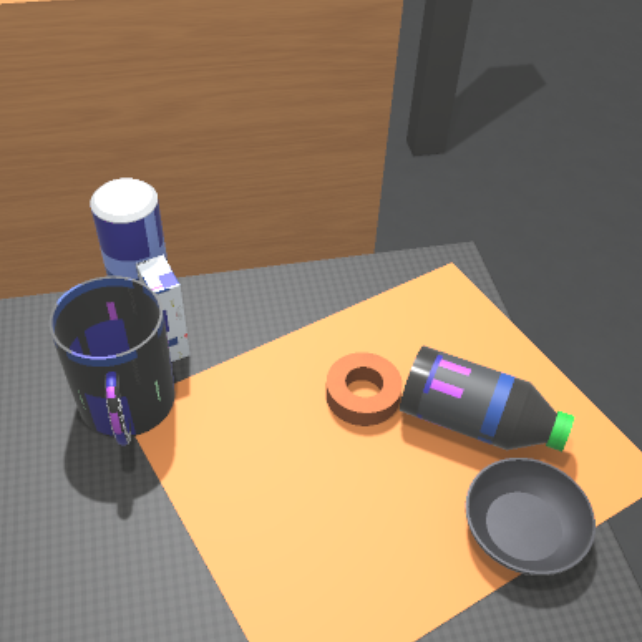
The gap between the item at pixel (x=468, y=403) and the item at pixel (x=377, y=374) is 5 mm.
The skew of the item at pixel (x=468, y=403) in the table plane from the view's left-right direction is 24°.
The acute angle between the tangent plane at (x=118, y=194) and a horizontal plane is 0°.
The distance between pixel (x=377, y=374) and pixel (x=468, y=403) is 91 mm.
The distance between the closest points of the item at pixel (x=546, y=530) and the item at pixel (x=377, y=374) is 91 mm.
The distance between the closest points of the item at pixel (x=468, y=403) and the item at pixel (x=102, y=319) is 186 mm.
